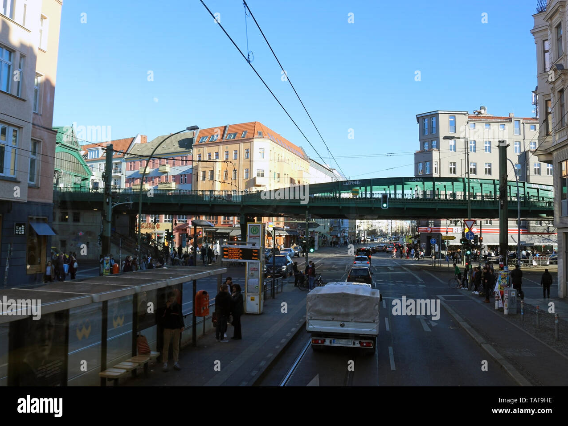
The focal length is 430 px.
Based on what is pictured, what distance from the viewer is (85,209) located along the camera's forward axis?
52.1 meters

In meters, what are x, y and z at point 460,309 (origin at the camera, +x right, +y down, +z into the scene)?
(8.14, 4.47, 19.74)

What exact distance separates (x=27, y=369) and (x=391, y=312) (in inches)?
617

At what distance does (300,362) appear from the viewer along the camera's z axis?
35.5 feet

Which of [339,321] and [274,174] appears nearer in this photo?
[339,321]

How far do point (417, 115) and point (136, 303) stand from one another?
74474mm

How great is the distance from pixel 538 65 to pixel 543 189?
2638cm

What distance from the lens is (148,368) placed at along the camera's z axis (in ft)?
30.3

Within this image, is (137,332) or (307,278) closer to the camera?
(137,332)

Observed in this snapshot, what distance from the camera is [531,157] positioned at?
226 ft

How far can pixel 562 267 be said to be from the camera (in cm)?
2359

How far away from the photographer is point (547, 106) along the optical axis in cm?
2466

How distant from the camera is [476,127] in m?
72.3

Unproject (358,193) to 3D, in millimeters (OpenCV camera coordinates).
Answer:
(7816, -2075, 44706)

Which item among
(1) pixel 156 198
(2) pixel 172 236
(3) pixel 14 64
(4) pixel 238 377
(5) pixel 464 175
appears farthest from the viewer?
(5) pixel 464 175

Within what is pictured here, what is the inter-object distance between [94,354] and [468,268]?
27.9m

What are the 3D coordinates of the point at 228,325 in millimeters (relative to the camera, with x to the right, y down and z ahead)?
(-1968, 3975, 15144)

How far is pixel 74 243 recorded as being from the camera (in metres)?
52.0

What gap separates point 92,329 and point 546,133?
1029 inches

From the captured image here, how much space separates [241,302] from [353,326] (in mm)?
3569

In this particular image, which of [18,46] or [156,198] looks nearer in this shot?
[18,46]

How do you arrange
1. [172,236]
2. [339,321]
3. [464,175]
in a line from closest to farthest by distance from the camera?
[339,321], [172,236], [464,175]
